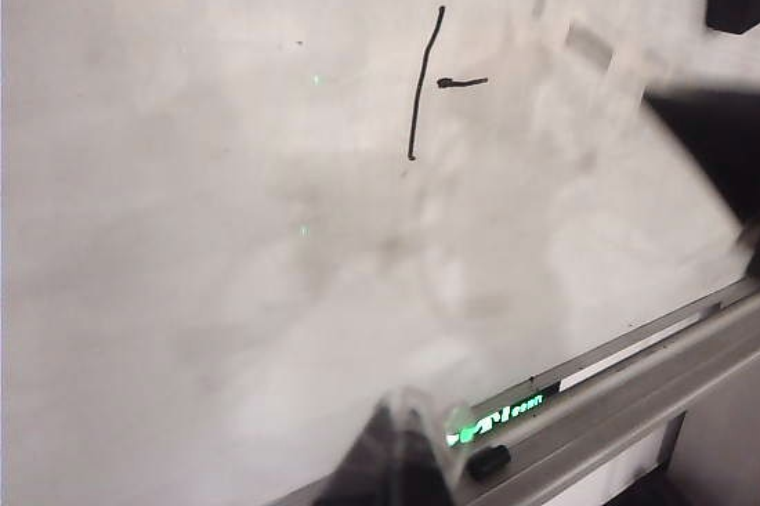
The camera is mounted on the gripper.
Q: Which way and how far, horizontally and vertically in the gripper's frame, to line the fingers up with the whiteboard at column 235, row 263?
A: You'd move 100 mm left and 108 mm down.
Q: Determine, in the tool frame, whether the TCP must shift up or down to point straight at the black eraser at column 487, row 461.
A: You'd move down.
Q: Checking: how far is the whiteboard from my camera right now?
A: Roughly 309 mm.
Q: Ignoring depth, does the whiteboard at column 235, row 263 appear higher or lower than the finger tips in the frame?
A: The whiteboard at column 235, row 263 is higher in the frame.
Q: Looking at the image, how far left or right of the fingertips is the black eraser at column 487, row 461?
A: For the black eraser at column 487, row 461: 32 mm right.
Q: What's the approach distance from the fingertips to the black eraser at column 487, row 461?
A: 253 mm forward.
